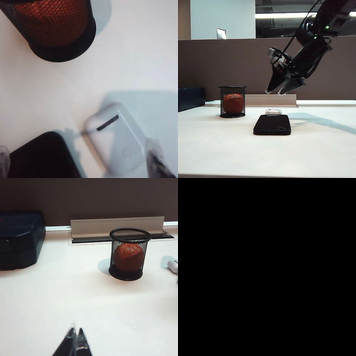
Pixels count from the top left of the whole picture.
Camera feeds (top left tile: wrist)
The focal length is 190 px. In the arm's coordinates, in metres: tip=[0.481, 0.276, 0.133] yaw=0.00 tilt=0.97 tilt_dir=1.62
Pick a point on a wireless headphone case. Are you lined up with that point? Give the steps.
Wireless headphone case: pixel (116, 137)
Spot straight below the gripper: (93, 160)
Offset right in the image ≈ 0.022 m
Offset up in the image ≈ 0.018 m
Image right, in the arm's axes = (cos(yaw), sin(yaw)) = (cos(0.00), sin(0.00)) = (1.000, 0.000)
Image up, in the arm's axes = (-sin(yaw), cos(yaw)) = (0.000, 1.000)
Move = offset right · image right + offset up · image up = 0.022 · (1.000, 0.000) + 0.018 · (0.000, 1.000) = (0.022, 0.018) m
New position = tip + move = (0.481, 0.276) + (0.022, 0.018) = (0.503, 0.294) m
Distance to move = √(0.022² + 0.018²) = 0.028 m
Lined up (within 0.02 m)? 0.028 ≥ 0.02, so no
